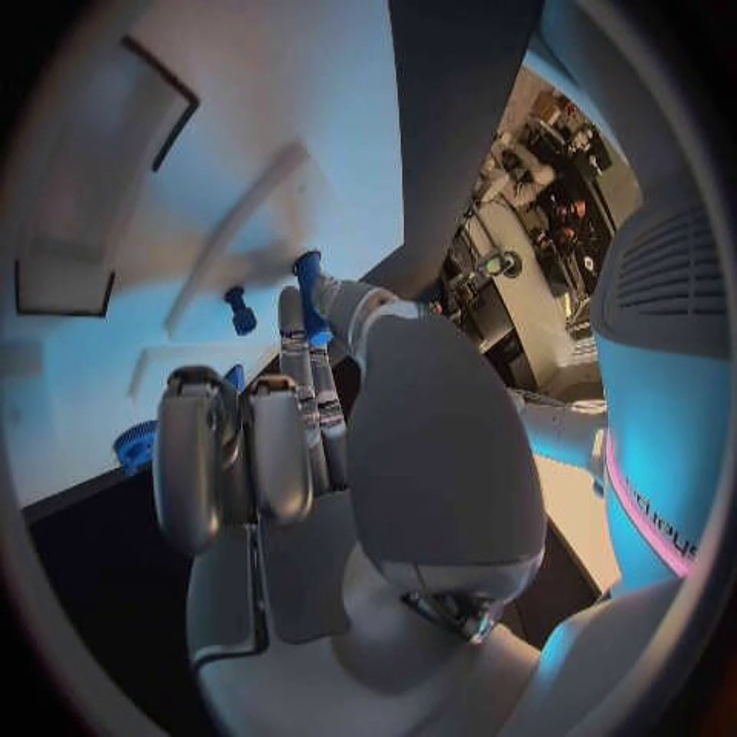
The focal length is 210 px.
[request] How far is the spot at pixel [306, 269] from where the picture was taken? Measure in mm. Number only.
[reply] 123
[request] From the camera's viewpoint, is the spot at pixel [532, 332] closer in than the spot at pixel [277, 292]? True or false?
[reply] false
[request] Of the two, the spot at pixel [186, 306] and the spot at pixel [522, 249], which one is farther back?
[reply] spot at pixel [522, 249]
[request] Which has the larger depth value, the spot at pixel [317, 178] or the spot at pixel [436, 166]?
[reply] spot at pixel [436, 166]
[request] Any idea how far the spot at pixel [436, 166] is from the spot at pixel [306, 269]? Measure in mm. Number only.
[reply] 126
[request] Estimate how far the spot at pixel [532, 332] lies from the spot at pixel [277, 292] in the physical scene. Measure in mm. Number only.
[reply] 3290
